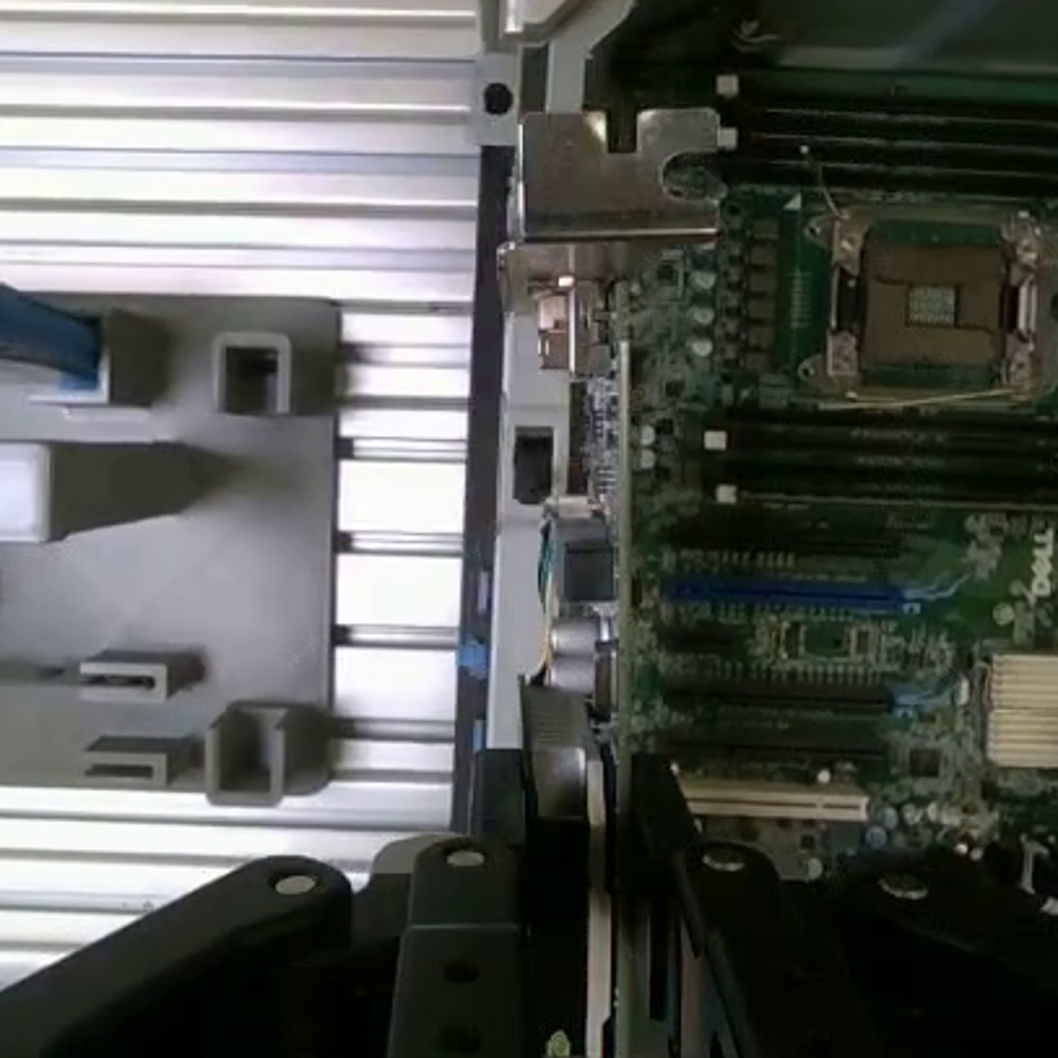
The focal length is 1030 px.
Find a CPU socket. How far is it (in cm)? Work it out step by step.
Position in the image: (944, 289)
Edges: (834, 297), (1057, 310)
Apparent size = √((1057 - 834)² + (310 - 297)²) = 223 px
True size ≈ 8.4 cm
Distance = focal length · true size / apparent size = 1030 · 8.4 / 223 = 38.8 cm
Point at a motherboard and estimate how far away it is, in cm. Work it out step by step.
Position in the image: (944, 469)
Edges: (935, 842), (960, 81)
Apparent size = √((960 - 935)² + (842 - 81)²) = 761 px
True size ≈ 30.1 cm
Distance = focal length · true size / apparent size = 1030 · 30.1 / 761 = 40.7 cm
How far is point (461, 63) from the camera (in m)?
0.424
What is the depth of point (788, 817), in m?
0.403
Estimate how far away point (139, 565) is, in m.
0.426
